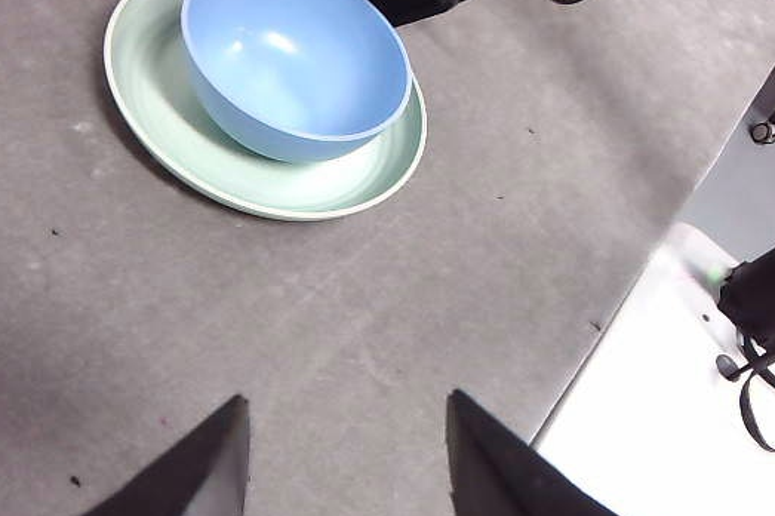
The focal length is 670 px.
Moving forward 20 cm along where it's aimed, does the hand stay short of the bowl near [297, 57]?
Yep

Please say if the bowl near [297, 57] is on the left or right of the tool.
Left

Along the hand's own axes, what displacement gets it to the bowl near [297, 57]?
Left by 3.6 cm, up by 3.6 cm and forward by 35.7 cm

